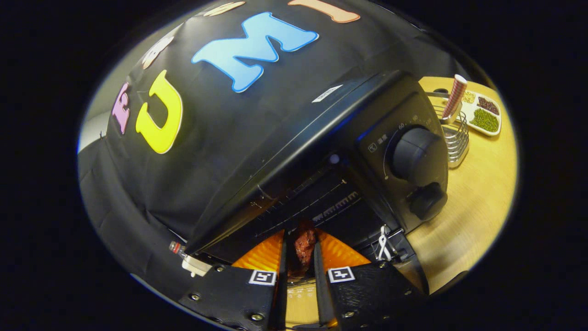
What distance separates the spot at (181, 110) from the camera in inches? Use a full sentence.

From the look of it, the spot at (181, 110) is 13.6 inches from the camera.

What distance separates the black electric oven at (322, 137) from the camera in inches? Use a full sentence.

From the look of it, the black electric oven at (322, 137) is 2.6 inches from the camera.

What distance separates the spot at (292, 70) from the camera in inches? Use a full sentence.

From the look of it, the spot at (292, 70) is 12.4 inches from the camera.

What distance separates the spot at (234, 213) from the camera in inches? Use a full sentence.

From the look of it, the spot at (234, 213) is 3.6 inches from the camera.

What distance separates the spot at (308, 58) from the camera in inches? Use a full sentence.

From the look of it, the spot at (308, 58) is 11.6 inches from the camera.

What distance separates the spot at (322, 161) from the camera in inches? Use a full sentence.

From the look of it, the spot at (322, 161) is 2.9 inches from the camera.

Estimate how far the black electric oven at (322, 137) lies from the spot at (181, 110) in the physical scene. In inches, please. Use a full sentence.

Between the spot at (181, 110) and the black electric oven at (322, 137), the distance is 20.6 inches.

